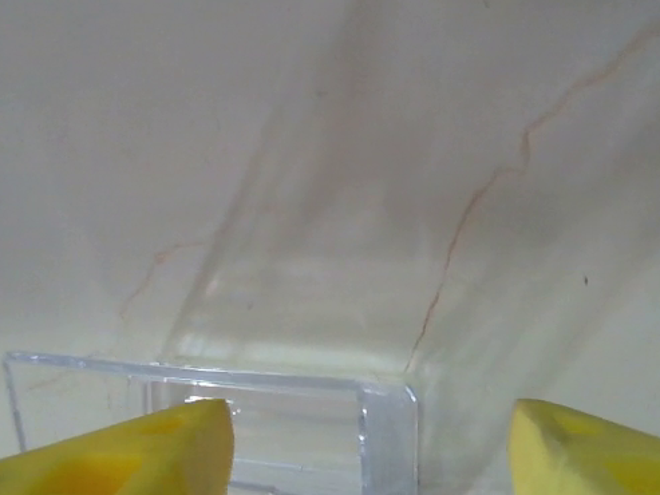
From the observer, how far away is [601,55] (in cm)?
15.1

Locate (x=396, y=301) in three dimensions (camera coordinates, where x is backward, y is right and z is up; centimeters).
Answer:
(-17.5, 2.3, -1.8)

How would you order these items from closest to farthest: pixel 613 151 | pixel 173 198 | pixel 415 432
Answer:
pixel 613 151 → pixel 415 432 → pixel 173 198

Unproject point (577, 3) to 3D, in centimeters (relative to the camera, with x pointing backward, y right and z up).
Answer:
(-15.3, 7.5, 7.4)

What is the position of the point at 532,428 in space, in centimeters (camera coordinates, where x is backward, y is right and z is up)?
(-7.9, 3.1, -2.8)

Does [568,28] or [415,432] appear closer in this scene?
[568,28]

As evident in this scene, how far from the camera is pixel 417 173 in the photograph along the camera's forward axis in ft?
0.56

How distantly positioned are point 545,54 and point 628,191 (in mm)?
49

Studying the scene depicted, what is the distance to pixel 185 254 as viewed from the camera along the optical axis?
201mm

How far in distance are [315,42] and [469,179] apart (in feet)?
0.23

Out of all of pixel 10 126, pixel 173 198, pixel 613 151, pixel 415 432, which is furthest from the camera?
pixel 10 126

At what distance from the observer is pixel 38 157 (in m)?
0.22

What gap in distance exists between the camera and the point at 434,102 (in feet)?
0.55

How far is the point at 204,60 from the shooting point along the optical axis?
0.19m

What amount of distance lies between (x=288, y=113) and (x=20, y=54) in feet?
0.40

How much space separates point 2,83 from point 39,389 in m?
0.13

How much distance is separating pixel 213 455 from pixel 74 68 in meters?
0.18

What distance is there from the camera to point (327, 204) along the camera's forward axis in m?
0.18

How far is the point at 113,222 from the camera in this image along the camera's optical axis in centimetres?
21.1

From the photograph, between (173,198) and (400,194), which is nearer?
(400,194)

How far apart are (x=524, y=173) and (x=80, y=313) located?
178 millimetres

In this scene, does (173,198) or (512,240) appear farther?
(173,198)

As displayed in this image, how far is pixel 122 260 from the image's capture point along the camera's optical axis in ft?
0.69
